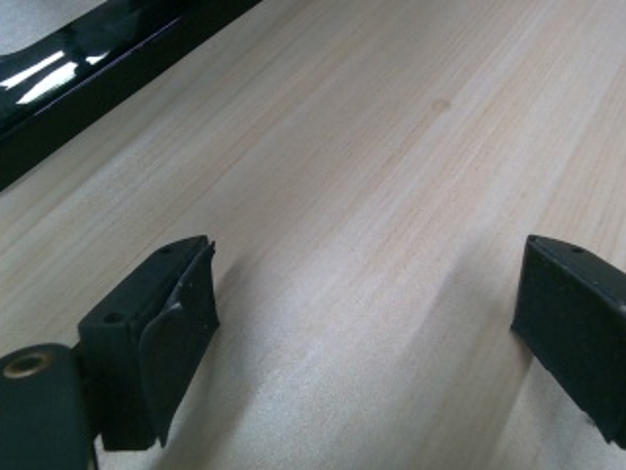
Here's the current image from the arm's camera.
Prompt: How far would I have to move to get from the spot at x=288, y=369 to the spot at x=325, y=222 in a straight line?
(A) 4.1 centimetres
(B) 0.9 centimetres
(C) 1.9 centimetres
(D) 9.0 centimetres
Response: (A) 4.1 centimetres

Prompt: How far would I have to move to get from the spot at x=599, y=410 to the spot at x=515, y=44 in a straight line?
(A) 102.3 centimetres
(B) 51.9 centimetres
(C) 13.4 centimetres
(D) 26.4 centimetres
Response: (C) 13.4 centimetres

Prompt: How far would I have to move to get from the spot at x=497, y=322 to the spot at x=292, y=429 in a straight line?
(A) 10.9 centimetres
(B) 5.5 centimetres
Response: (B) 5.5 centimetres

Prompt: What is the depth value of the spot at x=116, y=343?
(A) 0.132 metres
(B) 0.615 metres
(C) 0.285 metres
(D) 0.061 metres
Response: (D) 0.061 metres

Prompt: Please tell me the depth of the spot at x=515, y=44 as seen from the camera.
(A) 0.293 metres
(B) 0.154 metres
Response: (B) 0.154 metres

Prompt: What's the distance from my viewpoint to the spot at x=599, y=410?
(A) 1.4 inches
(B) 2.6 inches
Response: (B) 2.6 inches

